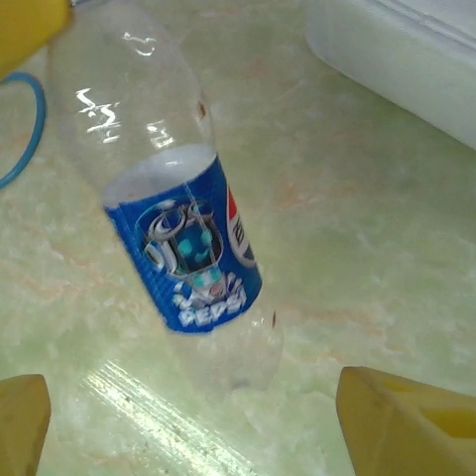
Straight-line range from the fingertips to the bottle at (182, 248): 0.079 meters.
